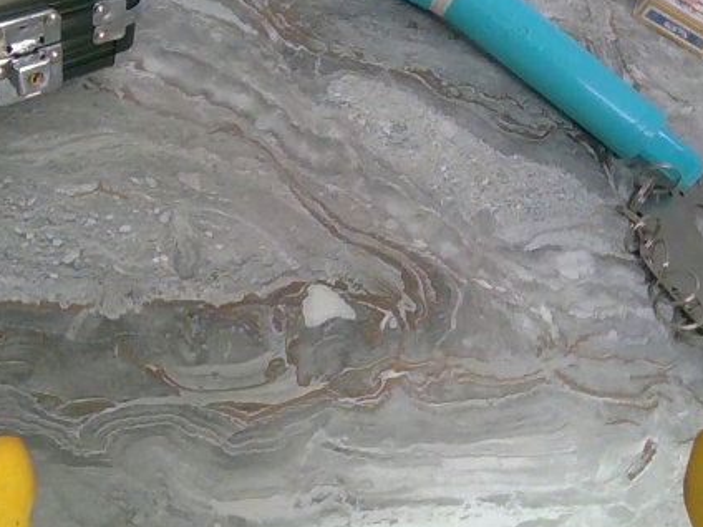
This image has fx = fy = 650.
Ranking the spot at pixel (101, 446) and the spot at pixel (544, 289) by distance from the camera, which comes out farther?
the spot at pixel (544, 289)
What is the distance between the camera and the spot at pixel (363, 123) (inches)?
12.3 inches
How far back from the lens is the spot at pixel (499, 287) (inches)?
11.6 inches
